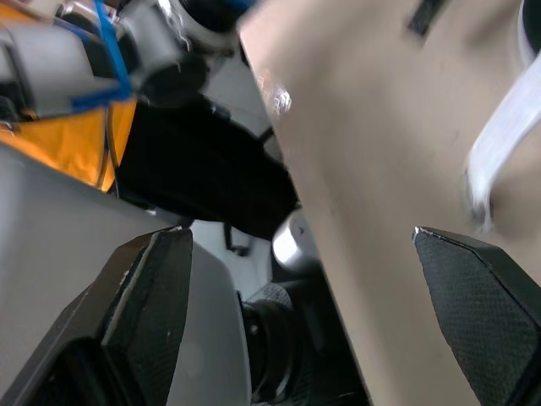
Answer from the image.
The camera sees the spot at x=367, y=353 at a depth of 17.6cm.
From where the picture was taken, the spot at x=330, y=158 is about 23.9cm away.
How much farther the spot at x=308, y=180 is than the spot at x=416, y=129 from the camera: 5.5cm.
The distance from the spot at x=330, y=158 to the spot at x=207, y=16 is 12.9cm.
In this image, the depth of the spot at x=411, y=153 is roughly 19.3cm.
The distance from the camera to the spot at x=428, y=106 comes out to 19.4cm.
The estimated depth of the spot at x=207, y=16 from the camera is 22.4cm.
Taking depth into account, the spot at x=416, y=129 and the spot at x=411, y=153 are 1.5cm apart.
